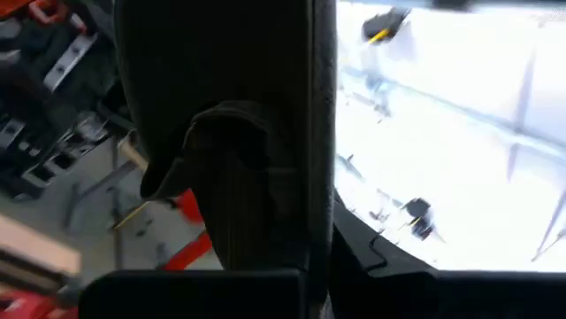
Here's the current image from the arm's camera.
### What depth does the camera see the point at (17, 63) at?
0.231 meters

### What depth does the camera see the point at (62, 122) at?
0.249 meters

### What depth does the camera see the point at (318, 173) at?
0.076 meters

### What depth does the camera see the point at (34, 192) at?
2.030 meters

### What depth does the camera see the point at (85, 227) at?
2.447 meters

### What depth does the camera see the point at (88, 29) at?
0.238 meters

